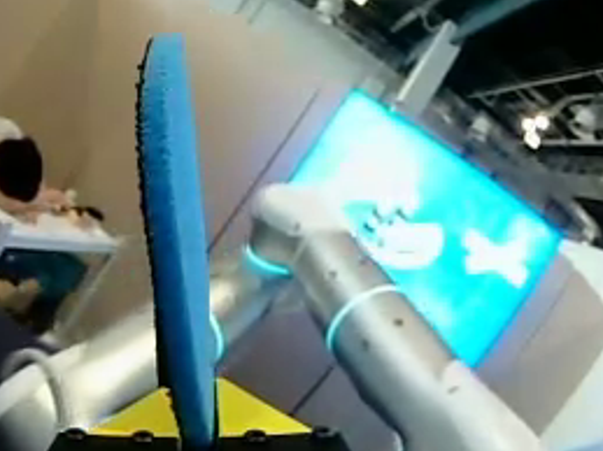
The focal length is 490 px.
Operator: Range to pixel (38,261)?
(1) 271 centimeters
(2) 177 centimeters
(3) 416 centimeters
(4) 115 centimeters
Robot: 2
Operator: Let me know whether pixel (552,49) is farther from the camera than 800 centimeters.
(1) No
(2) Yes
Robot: 1
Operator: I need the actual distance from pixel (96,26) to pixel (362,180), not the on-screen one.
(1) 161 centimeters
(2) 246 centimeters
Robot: 1
